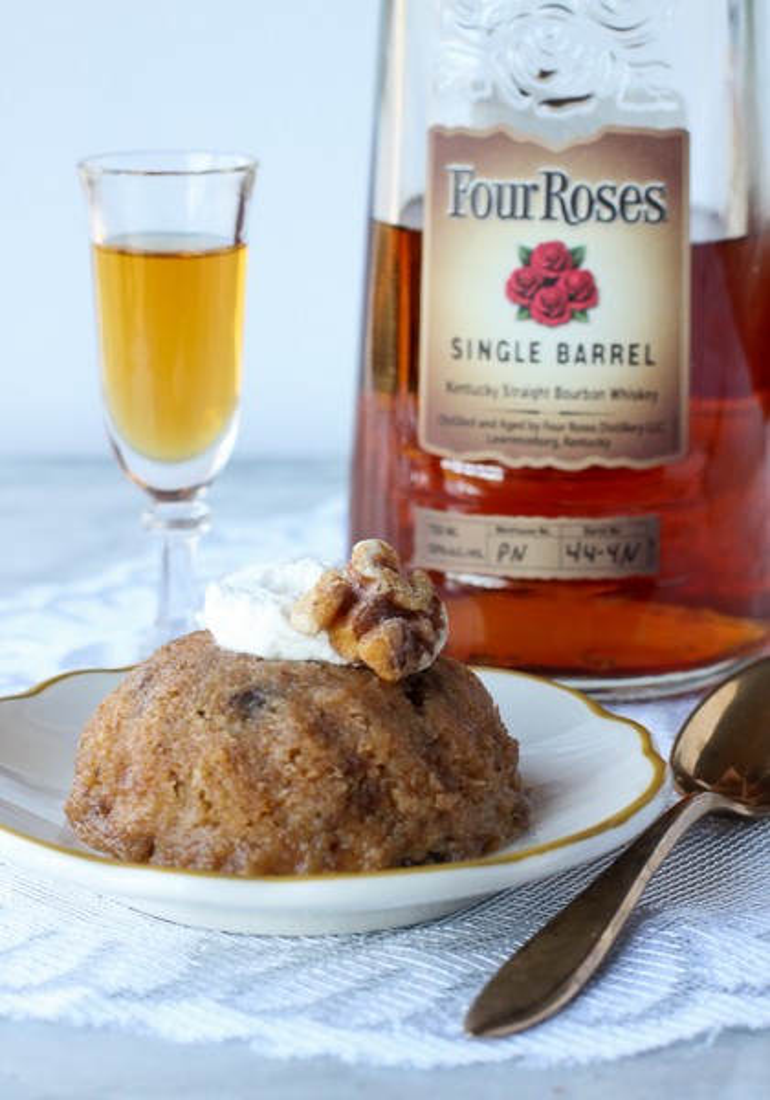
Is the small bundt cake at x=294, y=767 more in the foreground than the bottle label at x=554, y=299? yes
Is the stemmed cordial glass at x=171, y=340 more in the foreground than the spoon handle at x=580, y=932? no
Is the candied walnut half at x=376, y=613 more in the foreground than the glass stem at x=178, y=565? yes
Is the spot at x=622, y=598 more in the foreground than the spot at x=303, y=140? yes
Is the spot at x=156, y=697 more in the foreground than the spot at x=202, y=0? yes
